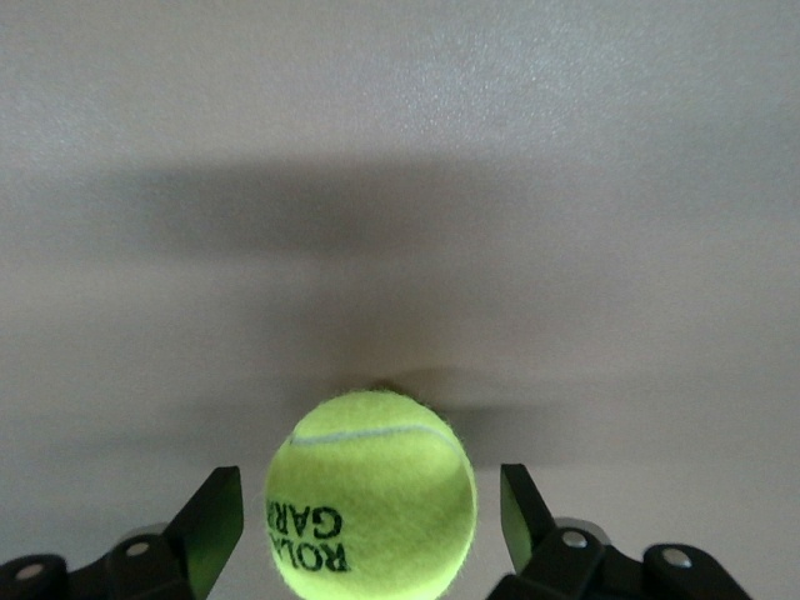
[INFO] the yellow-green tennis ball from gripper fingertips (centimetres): 3.6
